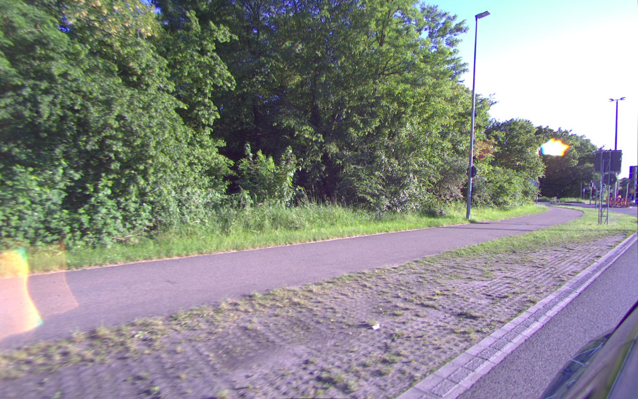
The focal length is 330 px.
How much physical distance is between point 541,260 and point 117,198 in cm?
1000

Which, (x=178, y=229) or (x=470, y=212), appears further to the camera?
(x=470, y=212)

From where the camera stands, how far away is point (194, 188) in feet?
33.0

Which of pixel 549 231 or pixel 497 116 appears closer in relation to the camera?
pixel 549 231

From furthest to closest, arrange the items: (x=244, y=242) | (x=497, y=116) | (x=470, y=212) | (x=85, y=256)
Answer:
(x=497, y=116), (x=470, y=212), (x=244, y=242), (x=85, y=256)

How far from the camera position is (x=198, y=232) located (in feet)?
27.4

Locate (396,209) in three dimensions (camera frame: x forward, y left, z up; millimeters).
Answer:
(16061, -4001, -643)

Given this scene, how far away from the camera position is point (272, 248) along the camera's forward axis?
7993 millimetres

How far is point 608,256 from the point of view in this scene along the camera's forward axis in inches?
326

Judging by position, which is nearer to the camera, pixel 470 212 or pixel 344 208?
pixel 344 208

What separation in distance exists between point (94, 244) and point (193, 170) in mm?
4119

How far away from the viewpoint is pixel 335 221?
11.6 metres

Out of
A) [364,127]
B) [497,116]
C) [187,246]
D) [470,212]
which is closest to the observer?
[187,246]

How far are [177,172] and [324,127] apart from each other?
352 inches

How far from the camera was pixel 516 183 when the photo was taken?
25.1m

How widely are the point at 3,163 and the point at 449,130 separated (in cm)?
2119

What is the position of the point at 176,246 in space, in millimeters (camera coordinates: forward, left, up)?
(7193, 3014, -1074)

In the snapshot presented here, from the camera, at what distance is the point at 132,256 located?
6364mm

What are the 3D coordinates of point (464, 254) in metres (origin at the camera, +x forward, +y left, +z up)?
(8.39, -3.80, -1.44)

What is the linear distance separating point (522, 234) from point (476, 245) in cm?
405

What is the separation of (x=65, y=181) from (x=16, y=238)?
5.90 feet

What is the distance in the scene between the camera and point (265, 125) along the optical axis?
18241 millimetres

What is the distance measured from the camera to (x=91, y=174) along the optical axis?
302 inches
